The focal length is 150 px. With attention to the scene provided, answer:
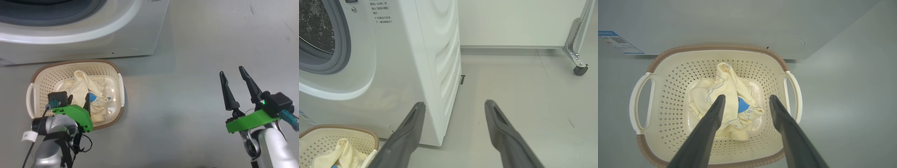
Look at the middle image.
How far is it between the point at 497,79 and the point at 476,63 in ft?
0.610

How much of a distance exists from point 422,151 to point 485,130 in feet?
0.754

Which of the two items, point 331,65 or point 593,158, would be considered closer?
point 331,65

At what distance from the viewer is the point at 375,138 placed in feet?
1.329

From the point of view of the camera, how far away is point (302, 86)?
17.59 inches

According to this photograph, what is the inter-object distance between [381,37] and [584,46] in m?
1.196

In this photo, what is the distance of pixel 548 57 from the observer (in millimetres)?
873

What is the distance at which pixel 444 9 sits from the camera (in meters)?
0.406

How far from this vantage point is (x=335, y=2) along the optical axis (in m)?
0.255

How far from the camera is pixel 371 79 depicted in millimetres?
339

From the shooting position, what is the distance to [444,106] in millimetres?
483

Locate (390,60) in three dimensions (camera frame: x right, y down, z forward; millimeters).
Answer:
(-107, -43, 289)

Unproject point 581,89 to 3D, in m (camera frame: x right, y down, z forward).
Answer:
(0.599, 0.025, 0.646)

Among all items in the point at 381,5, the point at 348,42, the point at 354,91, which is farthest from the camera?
the point at 354,91

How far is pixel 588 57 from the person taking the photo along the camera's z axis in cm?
83.1

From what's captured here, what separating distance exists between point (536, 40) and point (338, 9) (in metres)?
0.898

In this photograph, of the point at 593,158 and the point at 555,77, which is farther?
the point at 555,77

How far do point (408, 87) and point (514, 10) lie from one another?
0.711 m

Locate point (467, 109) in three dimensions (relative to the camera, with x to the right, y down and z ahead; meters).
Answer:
(0.077, 0.109, 0.632)

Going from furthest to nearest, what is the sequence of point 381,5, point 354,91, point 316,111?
1. point 316,111
2. point 354,91
3. point 381,5

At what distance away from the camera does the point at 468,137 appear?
535 millimetres

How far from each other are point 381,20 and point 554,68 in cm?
86.4

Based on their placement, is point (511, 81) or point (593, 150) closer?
point (593, 150)
